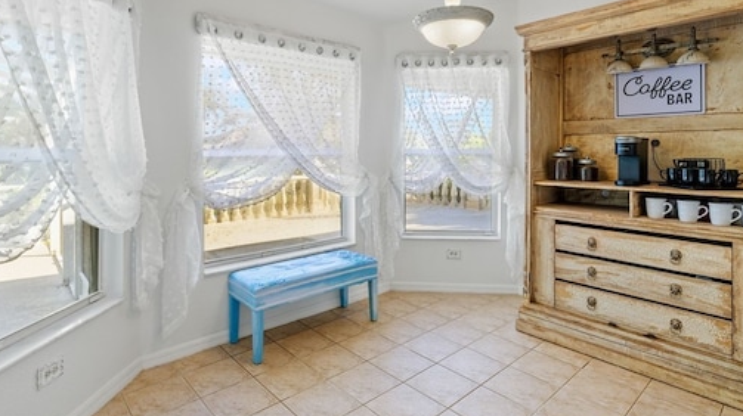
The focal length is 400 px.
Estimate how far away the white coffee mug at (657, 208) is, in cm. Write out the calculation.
Edge pixels: (644, 207), (674, 207)
Physical size ≈ 17.3 cm
Size in pixels = 674 - 644 = 30 px
Distance from the camera = focal length · physical size / size in pixels = 400 · 17.3 / 30 = 230.7 cm
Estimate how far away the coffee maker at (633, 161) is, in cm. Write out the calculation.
Edge pixels: (631, 136), (631, 186)
Physical size ≈ 31.8 cm
Size in pixels = 186 - 136 = 50 px
Distance from the camera = focal length · physical size / size in pixels = 400 · 31.8 / 50 = 254.4 cm
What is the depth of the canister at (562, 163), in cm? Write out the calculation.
Edge pixels: (560, 149), (560, 181)
Physical size ≈ 22.9 cm
Size in pixels = 181 - 149 = 32 px
Distance from the camera = focal length · physical size / size in pixels = 400 · 22.9 / 32 = 286.2 cm
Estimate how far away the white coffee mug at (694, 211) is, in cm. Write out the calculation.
Edge pixels: (676, 210), (708, 210)
Physical size ≈ 17.8 cm
Size in pixels = 708 - 676 = 32 px
Distance from the camera = focal length · physical size / size in pixels = 400 · 17.8 / 32 = 222.5 cm
